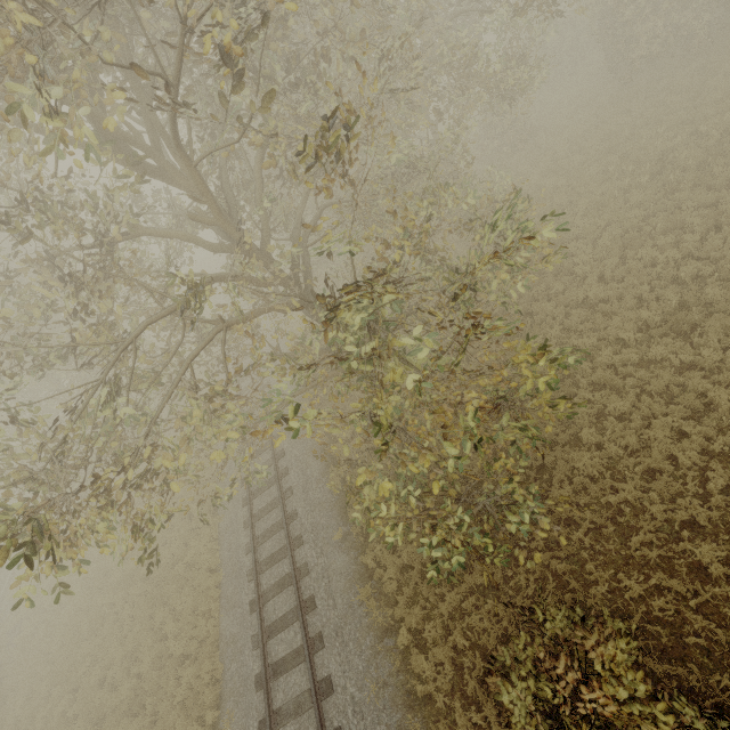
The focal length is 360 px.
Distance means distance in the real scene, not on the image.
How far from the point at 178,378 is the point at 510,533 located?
938 centimetres

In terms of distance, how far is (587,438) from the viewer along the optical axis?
10430mm

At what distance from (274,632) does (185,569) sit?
658 cm

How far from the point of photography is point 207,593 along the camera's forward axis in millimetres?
14219

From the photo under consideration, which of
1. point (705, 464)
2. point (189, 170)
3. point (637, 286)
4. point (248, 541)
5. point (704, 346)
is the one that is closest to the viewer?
point (189, 170)

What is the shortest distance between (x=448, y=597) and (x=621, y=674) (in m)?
4.69

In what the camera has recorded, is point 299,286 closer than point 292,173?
No

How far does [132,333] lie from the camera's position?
6.92 m

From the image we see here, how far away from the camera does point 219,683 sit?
11.6 meters

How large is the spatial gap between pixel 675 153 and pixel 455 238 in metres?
9.22

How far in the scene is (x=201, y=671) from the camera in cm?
1157

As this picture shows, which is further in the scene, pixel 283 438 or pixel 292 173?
pixel 283 438

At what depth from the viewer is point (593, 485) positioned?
9.49 m

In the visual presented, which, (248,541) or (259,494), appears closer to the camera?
(248,541)

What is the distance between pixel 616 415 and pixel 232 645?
13.9m

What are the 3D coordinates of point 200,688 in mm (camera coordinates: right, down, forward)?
(-5376, 10548, 11906)

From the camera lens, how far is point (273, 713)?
986 cm

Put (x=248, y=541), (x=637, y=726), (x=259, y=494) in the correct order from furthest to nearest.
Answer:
(x=259, y=494), (x=248, y=541), (x=637, y=726)

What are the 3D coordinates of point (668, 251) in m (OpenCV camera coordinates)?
(10.01, -3.74, 12.02)

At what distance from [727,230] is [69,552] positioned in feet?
61.0

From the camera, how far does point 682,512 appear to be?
8242mm

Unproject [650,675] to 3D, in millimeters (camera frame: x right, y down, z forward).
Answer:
(5737, 6240, 7328)

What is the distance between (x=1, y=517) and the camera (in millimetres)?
3822
